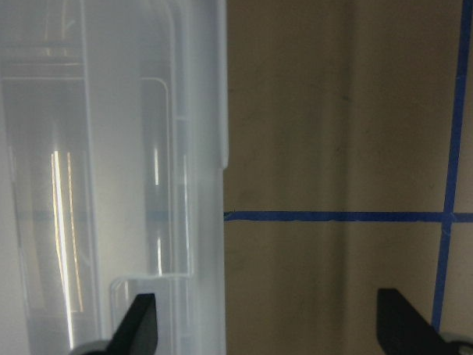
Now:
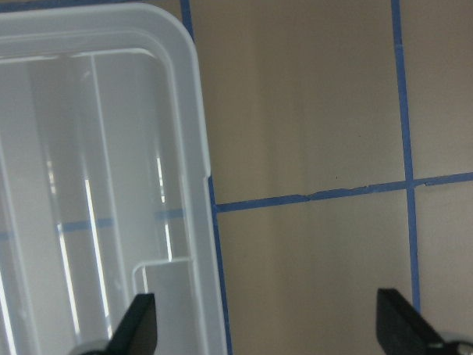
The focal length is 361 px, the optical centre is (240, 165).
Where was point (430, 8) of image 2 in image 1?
out of view
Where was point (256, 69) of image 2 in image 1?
out of view
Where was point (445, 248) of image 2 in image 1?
out of view
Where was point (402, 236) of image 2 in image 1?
out of view
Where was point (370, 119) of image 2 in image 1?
out of view
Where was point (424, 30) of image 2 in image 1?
out of view
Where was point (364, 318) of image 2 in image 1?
out of view
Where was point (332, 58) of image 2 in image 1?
out of view
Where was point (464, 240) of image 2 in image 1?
out of view
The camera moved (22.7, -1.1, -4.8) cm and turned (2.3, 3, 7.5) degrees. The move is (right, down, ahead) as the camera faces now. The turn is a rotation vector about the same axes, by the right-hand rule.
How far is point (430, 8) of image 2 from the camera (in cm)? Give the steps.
Same point in image 1: out of view, so can't triangulate
Estimated depth ≈ 41.2 cm
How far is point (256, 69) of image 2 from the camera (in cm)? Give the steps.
Same point in image 1: out of view, so can't triangulate
Estimated depth ≈ 40.2 cm
